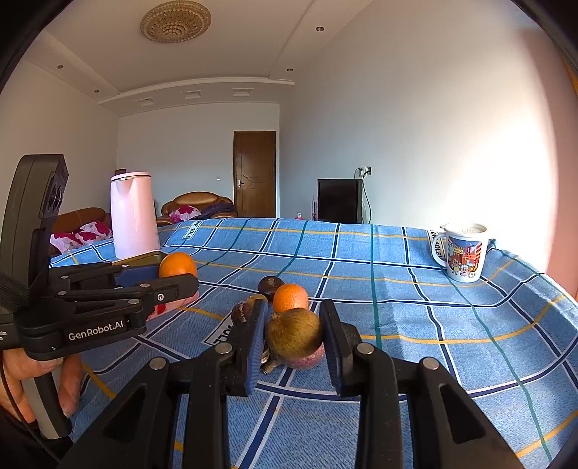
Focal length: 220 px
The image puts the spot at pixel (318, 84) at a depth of 2.3 m.
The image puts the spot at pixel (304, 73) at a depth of 2.6 m.
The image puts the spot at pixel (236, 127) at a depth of 4.0 m.
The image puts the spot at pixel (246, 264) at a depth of 0.4 m.
